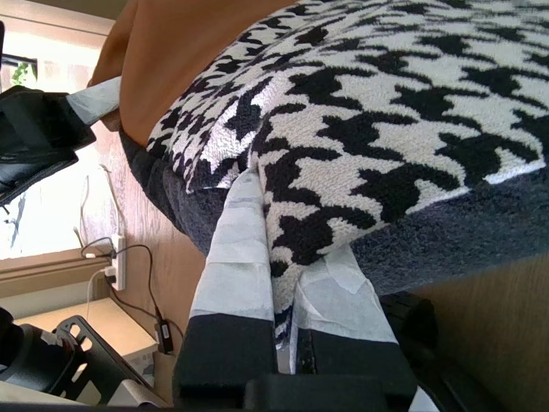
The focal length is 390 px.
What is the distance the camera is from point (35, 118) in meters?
0.275

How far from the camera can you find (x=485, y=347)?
57.5cm

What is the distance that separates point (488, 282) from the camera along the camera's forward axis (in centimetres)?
56.5

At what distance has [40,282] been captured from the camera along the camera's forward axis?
4.492ft

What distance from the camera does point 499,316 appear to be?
559 millimetres

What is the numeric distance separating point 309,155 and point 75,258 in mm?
1646

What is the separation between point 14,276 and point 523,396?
146.2 centimetres

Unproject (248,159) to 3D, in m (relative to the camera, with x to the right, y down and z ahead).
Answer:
(-0.009, -0.016, 0.140)

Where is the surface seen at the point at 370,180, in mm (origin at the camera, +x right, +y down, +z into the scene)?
(27, -7, 114)

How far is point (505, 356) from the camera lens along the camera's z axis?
0.558 meters

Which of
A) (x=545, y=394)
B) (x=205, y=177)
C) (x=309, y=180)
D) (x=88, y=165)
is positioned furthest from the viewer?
(x=88, y=165)

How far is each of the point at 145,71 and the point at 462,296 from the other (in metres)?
0.533

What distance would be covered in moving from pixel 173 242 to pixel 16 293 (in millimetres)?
619

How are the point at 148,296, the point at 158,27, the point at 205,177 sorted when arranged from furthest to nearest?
the point at 148,296 > the point at 158,27 > the point at 205,177

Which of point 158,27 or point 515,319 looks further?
point 515,319

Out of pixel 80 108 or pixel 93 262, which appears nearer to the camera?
pixel 80 108

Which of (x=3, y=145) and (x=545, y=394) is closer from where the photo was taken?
(x=3, y=145)

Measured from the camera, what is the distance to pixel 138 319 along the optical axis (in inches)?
56.36

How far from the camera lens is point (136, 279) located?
1.457 metres

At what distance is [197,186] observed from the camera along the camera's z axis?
164mm

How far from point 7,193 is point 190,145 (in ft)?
0.746

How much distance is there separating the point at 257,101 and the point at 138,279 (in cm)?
143.1

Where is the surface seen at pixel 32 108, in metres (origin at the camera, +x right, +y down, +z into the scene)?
(-0.178, -0.072, 0.273)
